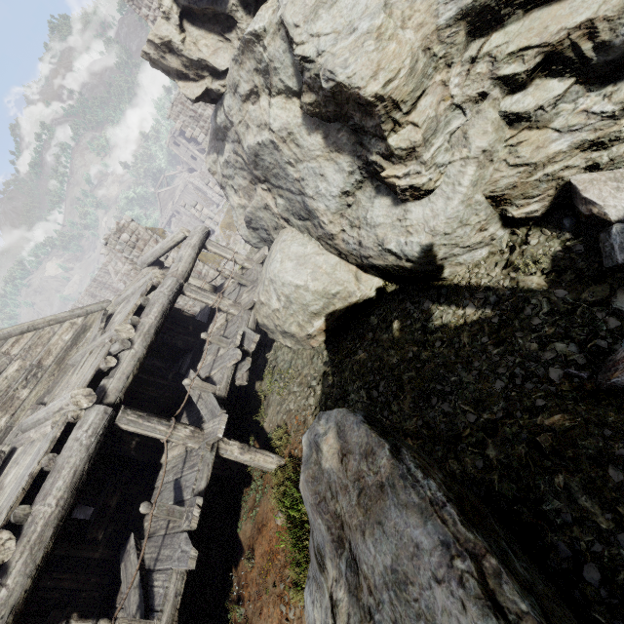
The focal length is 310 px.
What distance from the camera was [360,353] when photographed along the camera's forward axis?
738 cm

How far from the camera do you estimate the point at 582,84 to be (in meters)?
4.00

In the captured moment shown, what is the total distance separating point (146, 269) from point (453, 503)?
12018 millimetres

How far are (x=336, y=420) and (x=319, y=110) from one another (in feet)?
17.4

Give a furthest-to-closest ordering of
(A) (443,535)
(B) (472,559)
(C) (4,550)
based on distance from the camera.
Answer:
(C) (4,550) > (A) (443,535) > (B) (472,559)

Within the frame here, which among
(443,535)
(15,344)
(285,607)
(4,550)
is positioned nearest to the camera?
(443,535)

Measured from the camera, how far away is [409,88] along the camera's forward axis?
14.7 feet

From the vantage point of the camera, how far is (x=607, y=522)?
10.5 ft

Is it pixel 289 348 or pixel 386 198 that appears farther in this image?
pixel 289 348

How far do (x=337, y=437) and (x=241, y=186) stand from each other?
9.48 meters

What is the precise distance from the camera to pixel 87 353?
7.60m

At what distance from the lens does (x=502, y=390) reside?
4555 mm

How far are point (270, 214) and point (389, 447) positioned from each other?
323 inches

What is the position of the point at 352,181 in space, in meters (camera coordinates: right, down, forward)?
(0.82, -2.63, 6.30)

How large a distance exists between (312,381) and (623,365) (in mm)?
6062

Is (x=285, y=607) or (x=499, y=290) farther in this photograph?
(x=285, y=607)

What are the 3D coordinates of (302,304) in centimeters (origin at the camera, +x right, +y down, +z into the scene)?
(-24, -19, 815)

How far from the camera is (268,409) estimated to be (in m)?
9.53

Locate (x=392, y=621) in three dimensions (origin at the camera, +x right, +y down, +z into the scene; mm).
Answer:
(520, 2000, 2016)

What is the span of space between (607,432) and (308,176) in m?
6.55

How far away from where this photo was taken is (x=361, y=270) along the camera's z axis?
7746 millimetres

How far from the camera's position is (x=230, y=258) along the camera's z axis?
11266 millimetres

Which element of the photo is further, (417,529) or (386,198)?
(386,198)
